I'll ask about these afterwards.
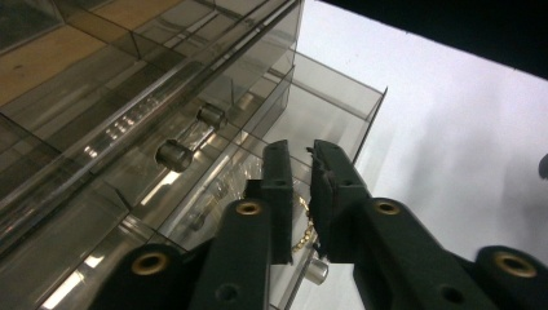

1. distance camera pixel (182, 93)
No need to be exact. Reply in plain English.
11 centimeters from the camera.
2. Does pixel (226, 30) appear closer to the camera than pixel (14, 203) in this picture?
No
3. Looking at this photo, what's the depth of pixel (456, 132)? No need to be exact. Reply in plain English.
Pixel (456, 132) sits about 26 centimeters away.
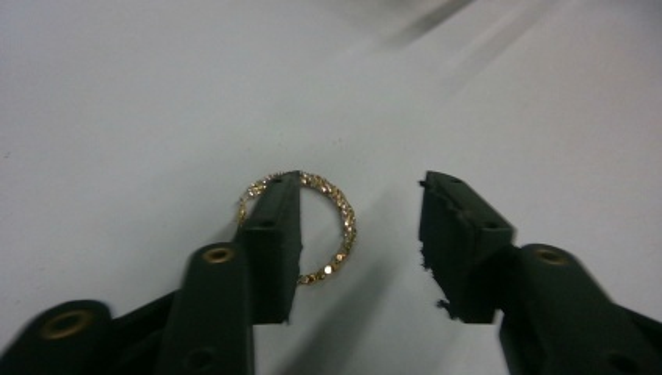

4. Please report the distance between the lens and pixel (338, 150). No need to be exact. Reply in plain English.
15 centimeters, roughly.
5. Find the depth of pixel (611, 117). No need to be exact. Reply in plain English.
I'd say 18 centimeters.
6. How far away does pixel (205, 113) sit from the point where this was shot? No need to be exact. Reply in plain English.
15 centimeters.
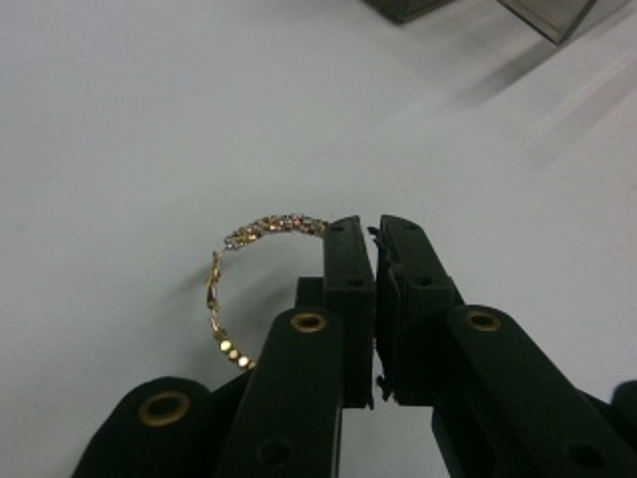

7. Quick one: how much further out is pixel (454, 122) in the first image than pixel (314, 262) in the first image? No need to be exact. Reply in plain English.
Pixel (454, 122) in the first image is 14 centimeters farther back.
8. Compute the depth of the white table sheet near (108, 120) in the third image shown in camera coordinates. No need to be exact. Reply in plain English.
It's roughly 17 centimeters from the lens.
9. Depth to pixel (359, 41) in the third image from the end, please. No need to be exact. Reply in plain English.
Pixel (359, 41) in the third image from the end sits about 33 centimeters away.
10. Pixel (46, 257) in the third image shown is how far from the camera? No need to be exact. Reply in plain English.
Its depth is about 14 centimeters.
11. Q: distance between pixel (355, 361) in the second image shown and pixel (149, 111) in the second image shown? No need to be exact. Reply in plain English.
The distance is about 13 centimeters.
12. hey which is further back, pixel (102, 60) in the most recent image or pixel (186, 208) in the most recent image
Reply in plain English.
Pixel (102, 60) in the most recent image is more distant.
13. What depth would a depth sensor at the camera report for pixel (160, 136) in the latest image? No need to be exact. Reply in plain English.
Close to 17 centimeters.
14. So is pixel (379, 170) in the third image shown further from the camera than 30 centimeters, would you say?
No
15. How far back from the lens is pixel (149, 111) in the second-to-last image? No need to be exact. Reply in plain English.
It's about 14 centimeters away.
